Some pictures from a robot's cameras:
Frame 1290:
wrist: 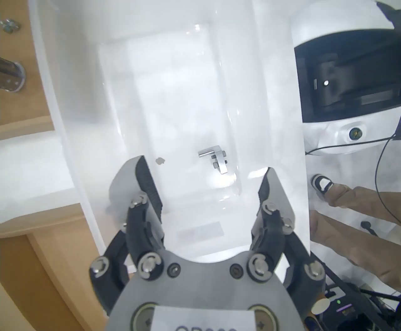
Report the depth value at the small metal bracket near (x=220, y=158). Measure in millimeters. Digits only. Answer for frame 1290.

231

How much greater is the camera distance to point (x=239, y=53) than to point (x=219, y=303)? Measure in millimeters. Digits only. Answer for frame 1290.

166

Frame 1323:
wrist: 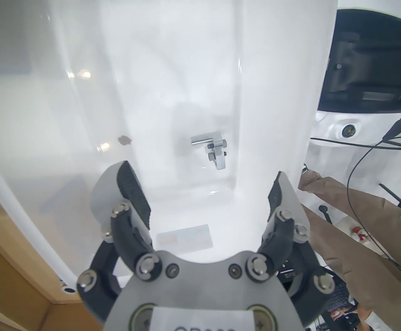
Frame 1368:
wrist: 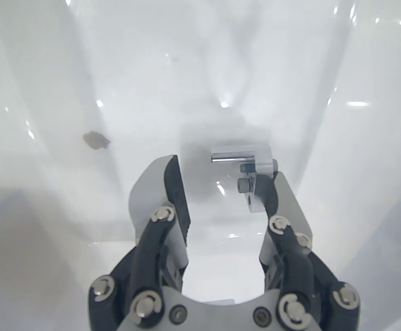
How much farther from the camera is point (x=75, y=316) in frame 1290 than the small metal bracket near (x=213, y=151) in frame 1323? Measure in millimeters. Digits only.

80

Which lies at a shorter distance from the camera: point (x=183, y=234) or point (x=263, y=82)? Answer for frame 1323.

point (x=263, y=82)

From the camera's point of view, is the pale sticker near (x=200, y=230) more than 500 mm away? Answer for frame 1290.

No

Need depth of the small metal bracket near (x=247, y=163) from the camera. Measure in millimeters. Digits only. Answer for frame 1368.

119

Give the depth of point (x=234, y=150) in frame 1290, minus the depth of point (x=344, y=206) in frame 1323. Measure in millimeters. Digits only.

-501

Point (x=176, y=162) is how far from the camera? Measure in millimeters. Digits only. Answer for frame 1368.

120

